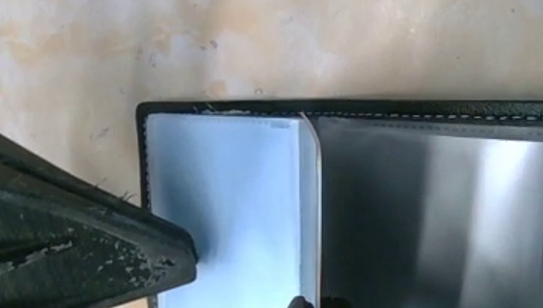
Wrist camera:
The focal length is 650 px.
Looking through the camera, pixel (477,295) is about 13.5 centimetres away.
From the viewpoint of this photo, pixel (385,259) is 15.1 centimetres away.
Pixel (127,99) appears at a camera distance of 22.8 centimetres.
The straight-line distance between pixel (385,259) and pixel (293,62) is 6.0 centimetres.
